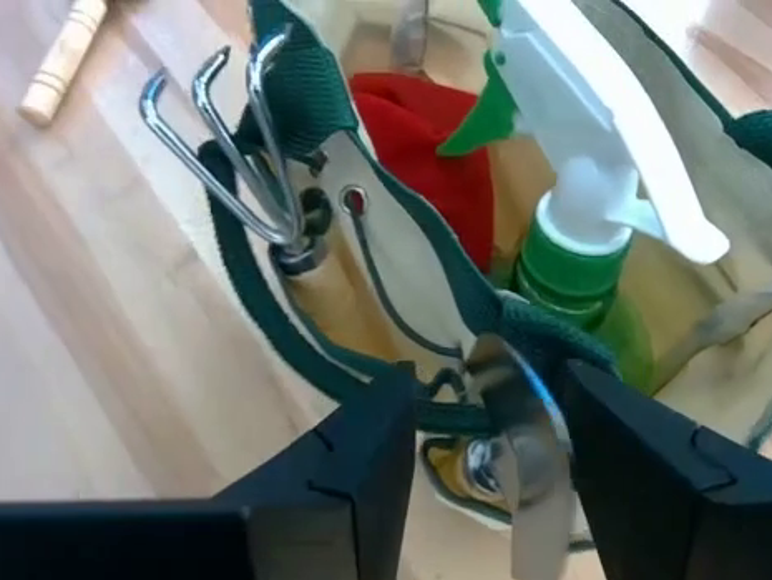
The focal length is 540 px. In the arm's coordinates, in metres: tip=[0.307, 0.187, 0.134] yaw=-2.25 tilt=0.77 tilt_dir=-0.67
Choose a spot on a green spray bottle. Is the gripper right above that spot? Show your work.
Green spray bottle: at (585, 250)
Going straight down, the gripper lands at: (499, 385)
Gap right in the image: about 0.027 m
Gap up in the image: about 0.044 m
Image right, in the arm's axes = (cos(yaw), sin(yaw)) = (cos(-2.25), sin(-2.25)) = (-0.628, -0.778)
Image up, in the arm's axes = (-sin(yaw), cos(yaw)) = (0.778, -0.628)
Move = gap right * image right + gap up * image up = 0.027 * (-0.628, -0.778) + 0.044 * (0.778, -0.628) = (0.017, -0.049) m
New position = tip + move = (0.307, 0.187) + (0.017, -0.049) = (0.324, 0.138) m
Length of the move = sqrt(0.017^2 + (-0.049)^2) = 0.052 m
Lined up (within 0.02 m)? 0.052 >= 0.02, so no
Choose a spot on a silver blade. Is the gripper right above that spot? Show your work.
Silver blade: at (520, 482)
Going straight down, the gripper lands at: (499, 385)
Gap right in the image: about 0.004 m
Gap up in the image: about -0.018 m
Image right, in the arm's axes = (cos(yaw), sin(yaw)) = (cos(-2.25), sin(-2.25)) = (-0.628, -0.778)
Image up, in the arm's axes = (-sin(yaw), cos(yaw)) = (0.778, -0.628)
Move = gap right * image right + gap up * image up = 0.004 * (-0.628, -0.778) + (-0.018) * (0.778, -0.628) = (-0.017, 0.008) m
New position = tip + move = (0.307, 0.187) + (-0.017, 0.008) = (0.290, 0.195) m
Length of the move = sqrt((-0.017)^2 + 0.008^2) = 0.019 m
Lined up (within 0.02 m)? 0.019 < 0.02, so yes
